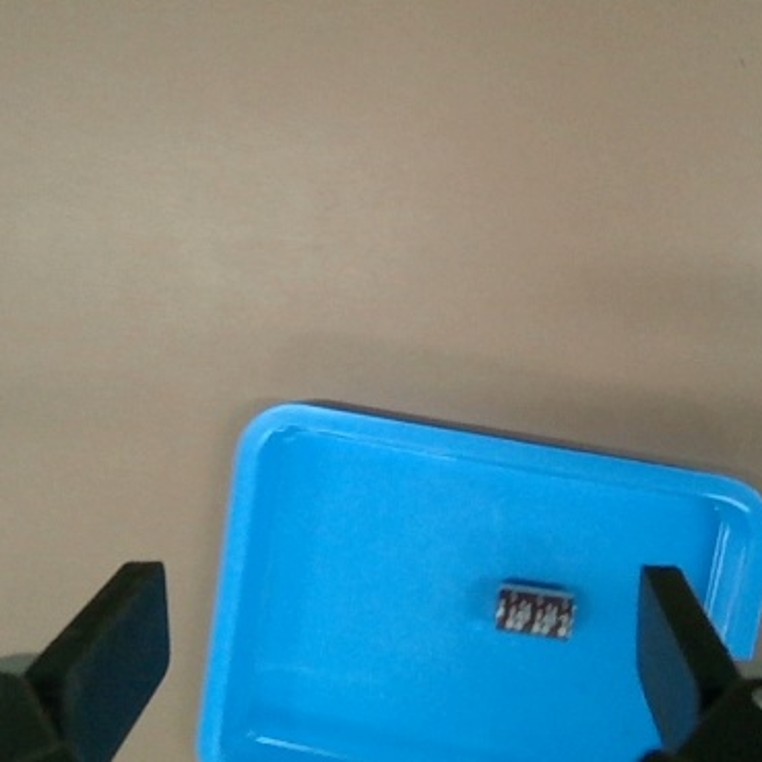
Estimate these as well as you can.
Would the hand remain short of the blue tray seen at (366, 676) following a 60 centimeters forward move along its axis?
No
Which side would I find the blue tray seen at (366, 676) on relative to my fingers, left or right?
For the blue tray seen at (366, 676), it's left.
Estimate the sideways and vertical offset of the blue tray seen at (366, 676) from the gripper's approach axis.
The gripper should go 4.8 centimeters to the left and 21.4 centimeters down.
